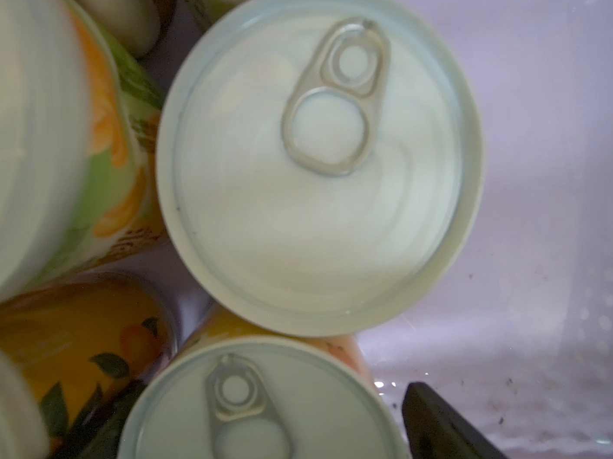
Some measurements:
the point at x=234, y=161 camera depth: 6.7 centimeters.
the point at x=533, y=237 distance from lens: 13.8 centimeters.
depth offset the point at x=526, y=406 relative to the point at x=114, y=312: 5.4 centimeters.
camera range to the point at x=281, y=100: 6.7 centimeters.
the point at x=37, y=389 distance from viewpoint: 5.6 centimeters.
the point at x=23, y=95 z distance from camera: 4.0 centimeters.
